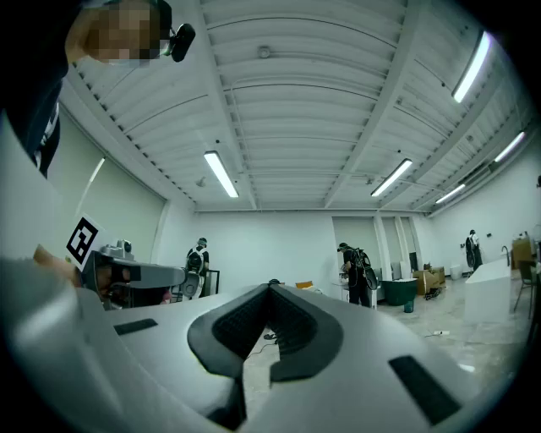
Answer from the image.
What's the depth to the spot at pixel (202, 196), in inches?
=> 122.5 in
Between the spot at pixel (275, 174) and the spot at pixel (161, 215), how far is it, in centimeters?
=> 272.7 cm
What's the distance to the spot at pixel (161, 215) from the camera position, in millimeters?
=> 2447 mm
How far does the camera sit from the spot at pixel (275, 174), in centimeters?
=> 240.1 cm
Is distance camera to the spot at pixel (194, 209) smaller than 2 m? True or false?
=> false
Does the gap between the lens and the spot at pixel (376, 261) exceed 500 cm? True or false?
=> false
